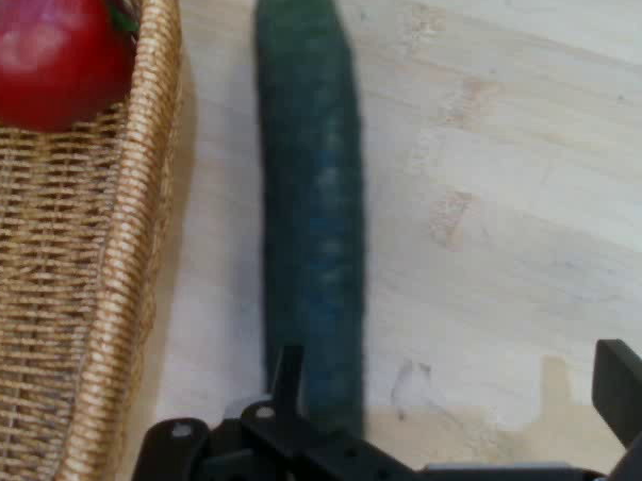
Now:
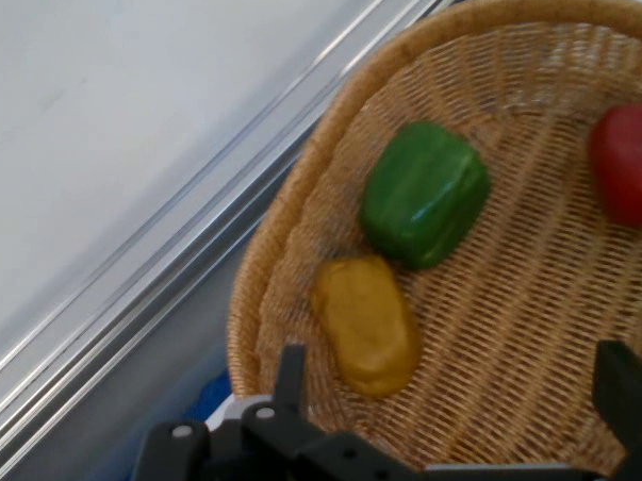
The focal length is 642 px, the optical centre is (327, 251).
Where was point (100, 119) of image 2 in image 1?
out of view
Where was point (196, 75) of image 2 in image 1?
out of view
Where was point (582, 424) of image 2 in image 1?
[43, 452]
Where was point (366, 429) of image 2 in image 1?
out of view
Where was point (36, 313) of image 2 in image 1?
out of view
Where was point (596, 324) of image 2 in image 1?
[47, 291]
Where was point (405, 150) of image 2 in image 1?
out of view
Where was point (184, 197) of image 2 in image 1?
out of view
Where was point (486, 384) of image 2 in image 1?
out of view
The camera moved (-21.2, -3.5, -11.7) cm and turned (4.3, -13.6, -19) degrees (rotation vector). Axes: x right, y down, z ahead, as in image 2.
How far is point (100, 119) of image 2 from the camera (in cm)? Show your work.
In image 1: out of view, so can't triangulate
Depth ≈ 51.7 cm
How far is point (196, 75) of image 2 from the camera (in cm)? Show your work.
In image 1: out of view, so can't triangulate
Depth ≈ 54.6 cm
